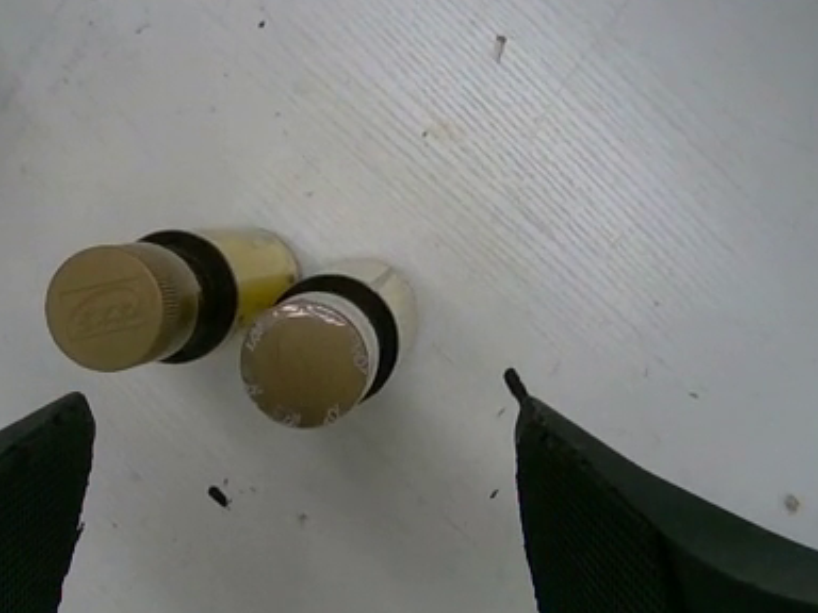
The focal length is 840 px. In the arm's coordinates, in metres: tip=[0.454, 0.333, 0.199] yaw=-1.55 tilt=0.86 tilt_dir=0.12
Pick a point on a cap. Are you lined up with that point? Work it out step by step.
Cap: at (120, 307)
Going straight down, the gripper lands at: (323, 393)
Error right in the image ≈ -0.046 m
Error up in the image ≈ 0.018 m
Image right, in the arm's axes = (cos(yaw), sin(yaw)) = (cos(-1.55), sin(-1.55)) = (0.021, -1.000)
Image up, in the arm's axes = (-sin(yaw), cos(yaw)) = (1.000, 0.021)
Move = error right × image right + error up × image up = -0.046 × (0.021, -1.000) + 0.018 × (1.000, 0.021) = (0.017, 0.046) m
Goal = tip + move = (0.454, 0.333) + (0.017, 0.046) = (0.471, 0.379) m
Length of the move = √(0.017² + 0.046²) = 0.049 m
Lined up (within 0.02 m)? 0.049 ≥ 0.02, so no
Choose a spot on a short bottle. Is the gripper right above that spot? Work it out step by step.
Short bottle: at (169, 296)
Going straight down, the gripper lands at: (323, 393)
Error right in the image ≈ -0.036 m
Error up in the image ≈ 0.021 m
Image right, in the arm's axes = (cos(yaw), sin(yaw)) = (cos(-1.55), sin(-1.55)) = (0.021, -1.000)
Image up, in the arm's axes = (-sin(yaw), cos(yaw)) = (1.000, 0.021)
Move = error right × image right + error up × image up = -0.036 × (0.021, -1.000) + 0.021 × (1.000, 0.021) = (0.020, 0.036) m
Goal = tip + move = (0.454, 0.333) + (0.020, 0.036) = (0.474, 0.369) m
Length of the move = √(0.020² + 0.036²) = 0.041 m
Lined up (within 0.02 m)? 0.041 ≥ 0.02, so no
